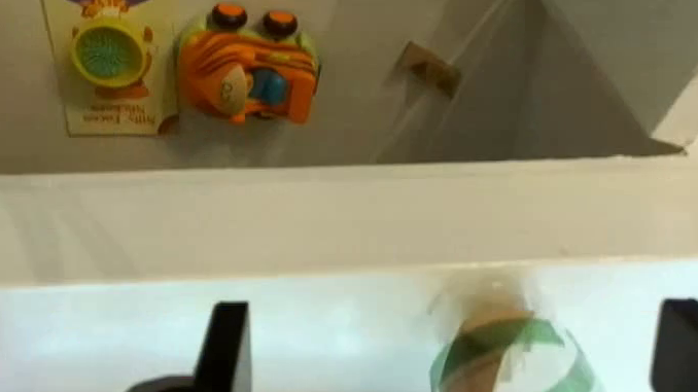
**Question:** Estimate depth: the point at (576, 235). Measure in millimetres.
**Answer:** approx. 336 millimetres

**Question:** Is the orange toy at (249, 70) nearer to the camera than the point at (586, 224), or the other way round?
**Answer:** the point at (586, 224)

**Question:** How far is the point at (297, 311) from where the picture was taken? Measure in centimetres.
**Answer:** approx. 32.2 centimetres

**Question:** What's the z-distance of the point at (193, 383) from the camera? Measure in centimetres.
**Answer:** approx. 11.9 centimetres

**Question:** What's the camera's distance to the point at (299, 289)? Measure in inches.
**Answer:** approx. 12.3 inches

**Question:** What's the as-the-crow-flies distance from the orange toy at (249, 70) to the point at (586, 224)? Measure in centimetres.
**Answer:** approx. 36.9 centimetres

